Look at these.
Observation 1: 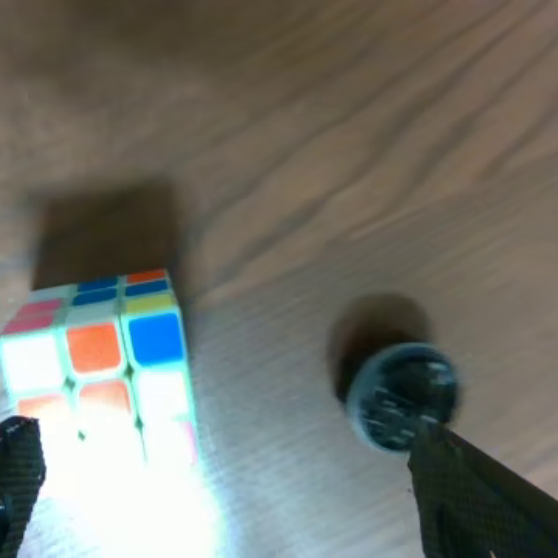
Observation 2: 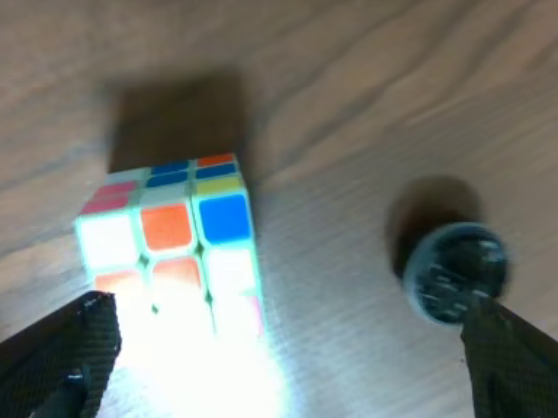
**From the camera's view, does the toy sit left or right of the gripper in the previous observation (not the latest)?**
left

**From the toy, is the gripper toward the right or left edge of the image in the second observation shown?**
right

